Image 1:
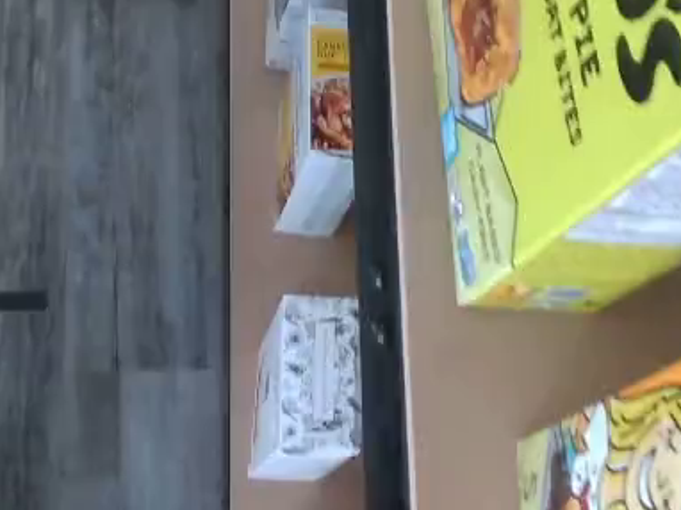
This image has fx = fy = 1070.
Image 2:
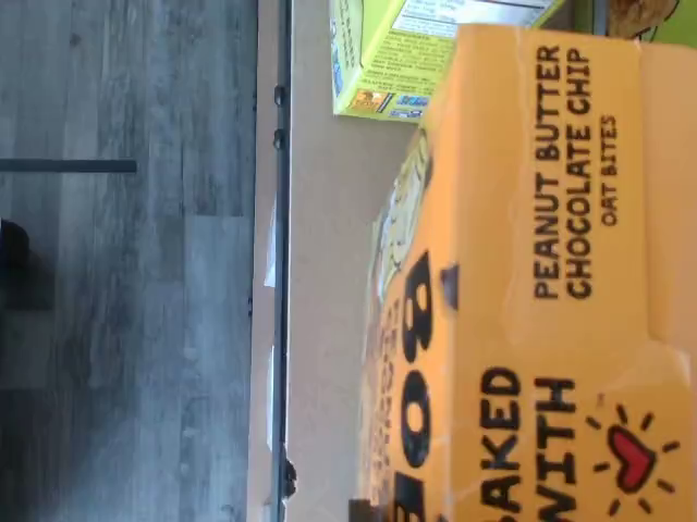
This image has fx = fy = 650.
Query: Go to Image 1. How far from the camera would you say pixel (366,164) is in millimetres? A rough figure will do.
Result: 406
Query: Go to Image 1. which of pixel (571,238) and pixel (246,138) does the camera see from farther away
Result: pixel (246,138)
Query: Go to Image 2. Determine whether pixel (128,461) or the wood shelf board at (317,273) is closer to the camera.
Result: wood shelf board at (317,273)
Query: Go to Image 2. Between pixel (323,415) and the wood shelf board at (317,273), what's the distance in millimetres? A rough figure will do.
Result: 56
